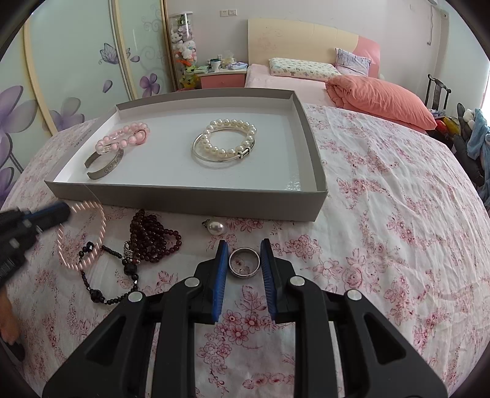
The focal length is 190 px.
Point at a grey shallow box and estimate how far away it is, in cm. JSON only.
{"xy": [279, 181], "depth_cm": 16.9}
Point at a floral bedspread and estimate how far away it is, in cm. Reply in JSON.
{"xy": [400, 231], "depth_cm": 12.9}
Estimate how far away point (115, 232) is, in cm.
13.9
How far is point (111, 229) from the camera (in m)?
0.14
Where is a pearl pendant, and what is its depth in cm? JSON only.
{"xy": [216, 228], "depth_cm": 13.5}
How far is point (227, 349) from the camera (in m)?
0.09
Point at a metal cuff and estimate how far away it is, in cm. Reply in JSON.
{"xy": [239, 274], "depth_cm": 11.6}
